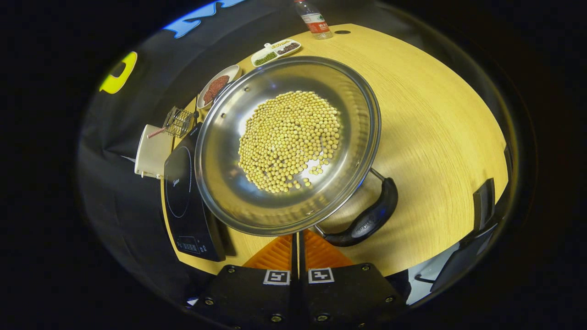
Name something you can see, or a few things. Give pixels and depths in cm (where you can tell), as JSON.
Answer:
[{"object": "wooden table", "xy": [435, 114]}, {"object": "black induction cooktop", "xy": [181, 187], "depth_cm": 26.5}, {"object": "steel pot", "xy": [229, 184]}, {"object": "dark chair", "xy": [481, 202]}, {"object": "divided dish", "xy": [275, 46]}]

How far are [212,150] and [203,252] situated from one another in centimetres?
22.6

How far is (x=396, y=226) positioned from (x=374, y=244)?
0.04 metres

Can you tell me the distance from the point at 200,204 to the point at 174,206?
0.510 feet

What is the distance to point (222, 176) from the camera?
0.706 feet

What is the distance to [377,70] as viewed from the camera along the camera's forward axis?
19.8cm

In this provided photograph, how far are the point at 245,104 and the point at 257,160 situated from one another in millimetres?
124

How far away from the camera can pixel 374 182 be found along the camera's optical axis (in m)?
0.17

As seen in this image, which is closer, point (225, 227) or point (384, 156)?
point (384, 156)

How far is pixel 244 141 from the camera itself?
0.24 metres

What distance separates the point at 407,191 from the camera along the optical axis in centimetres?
15.1

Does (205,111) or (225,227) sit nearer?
(225,227)

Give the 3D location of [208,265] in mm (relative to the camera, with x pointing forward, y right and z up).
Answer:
(258, -228, -293)

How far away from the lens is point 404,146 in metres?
0.17

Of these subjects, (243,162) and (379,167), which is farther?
(243,162)

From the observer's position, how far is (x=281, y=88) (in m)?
0.22

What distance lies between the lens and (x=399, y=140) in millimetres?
169

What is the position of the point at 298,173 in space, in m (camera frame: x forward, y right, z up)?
(0.190, 0.006, -0.007)
